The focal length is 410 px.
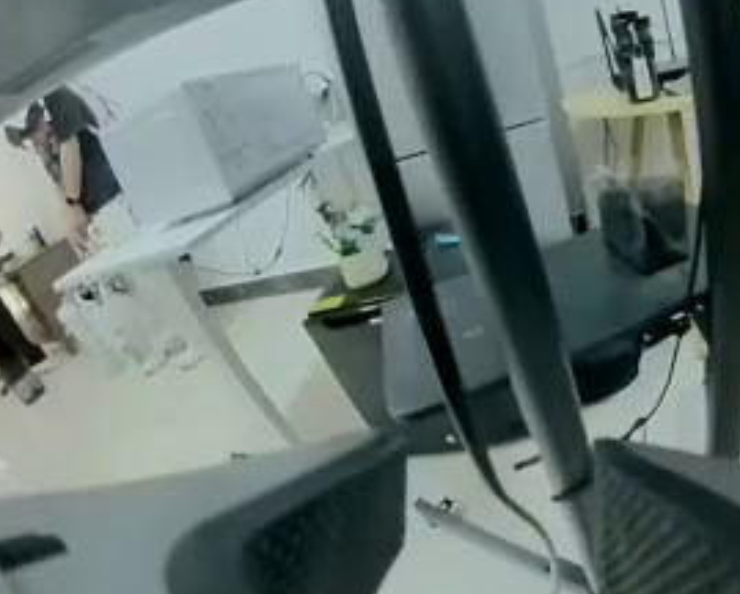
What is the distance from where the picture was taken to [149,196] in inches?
36.82

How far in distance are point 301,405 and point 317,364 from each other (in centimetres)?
22.4

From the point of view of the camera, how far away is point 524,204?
0.243m

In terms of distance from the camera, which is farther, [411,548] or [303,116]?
[303,116]

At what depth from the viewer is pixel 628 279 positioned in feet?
1.313

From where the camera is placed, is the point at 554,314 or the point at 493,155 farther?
the point at 554,314

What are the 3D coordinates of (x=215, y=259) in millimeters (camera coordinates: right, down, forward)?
(-919, -203, 2541)

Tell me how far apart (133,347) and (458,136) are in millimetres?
2961

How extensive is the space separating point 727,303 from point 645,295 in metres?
0.087

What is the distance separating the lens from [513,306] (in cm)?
27.7

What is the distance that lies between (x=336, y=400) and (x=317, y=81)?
124.9 centimetres

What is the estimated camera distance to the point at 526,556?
678 millimetres

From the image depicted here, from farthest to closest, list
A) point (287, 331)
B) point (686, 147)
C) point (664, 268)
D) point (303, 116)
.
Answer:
point (287, 331)
point (303, 116)
point (686, 147)
point (664, 268)

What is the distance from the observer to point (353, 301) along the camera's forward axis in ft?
3.184

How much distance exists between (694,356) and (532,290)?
1.018 m

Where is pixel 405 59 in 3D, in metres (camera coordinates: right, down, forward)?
(0.014, -0.133, 0.212)

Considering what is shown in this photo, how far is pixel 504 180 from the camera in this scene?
0.231m

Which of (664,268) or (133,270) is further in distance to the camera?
(133,270)

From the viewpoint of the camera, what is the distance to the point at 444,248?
1019mm

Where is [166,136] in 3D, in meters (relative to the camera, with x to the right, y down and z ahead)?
(-0.427, -0.307, 0.815)

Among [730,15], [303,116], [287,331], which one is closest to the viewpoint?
[730,15]

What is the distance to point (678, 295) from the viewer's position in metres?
0.339

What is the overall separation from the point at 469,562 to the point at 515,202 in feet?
2.672
